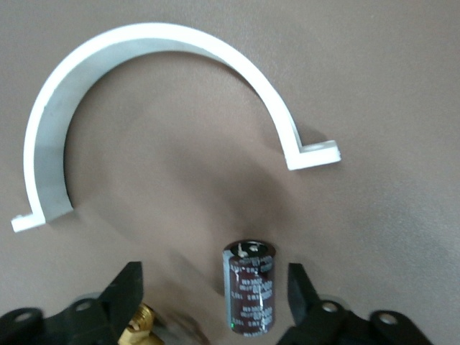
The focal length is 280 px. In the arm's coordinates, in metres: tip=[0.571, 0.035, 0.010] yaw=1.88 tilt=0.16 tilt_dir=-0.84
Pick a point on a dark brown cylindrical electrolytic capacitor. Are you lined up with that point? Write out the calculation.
Dark brown cylindrical electrolytic capacitor: pixel (248, 258)
Going straight down, the gripper lands at: (220, 266)
Error right in the picture ~ 0.021 m
Error up in the picture ~ 0.019 m
Picture right, in the arm's axes = (cos(yaw), sin(yaw)) = (cos(1.88), sin(1.88)) = (-0.304, 0.953)
Picture up, in the arm's axes = (-sin(yaw), cos(yaw)) = (-0.953, -0.304)
Move = error right * picture right + error up * picture up = 0.021 * (-0.304, 0.953) + 0.019 * (-0.953, -0.304) = (-0.024, 0.014) m
Goal = tip + move = (0.571, 0.035) + (-0.024, 0.014) = (0.547, 0.049) m
Length of the move = sqrt((-0.024)**2 + 0.014**2) = 0.028 m
Lined up (within 0.02 m)? 0.028 >= 0.02, so no
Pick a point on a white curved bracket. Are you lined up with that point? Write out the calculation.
White curved bracket: pixel (123, 43)
Going straight down, the gripper lands at: (220, 266)
Error right in the picture ~ -0.044 m
Error up in the picture ~ 0.134 m
Picture right, in the arm's axes = (cos(yaw), sin(yaw)) = (cos(1.88), sin(1.88)) = (-0.304, 0.953)
Picture up, in the arm's axes = (-sin(yaw), cos(yaw)) = (-0.953, -0.304)
Move = error right * picture right + error up * picture up = -0.044 * (-0.304, 0.953) + 0.134 * (-0.953, -0.304) = (-0.114, -0.083) m
Goal = tip + move = (0.571, 0.035) + (-0.114, -0.083) = (0.457, -0.048) m
Length of the move = sqrt((-0.114)**2 + (-0.083)**2) = 0.141 m
Lined up (within 0.02 m)? 0.141 >= 0.02, so no
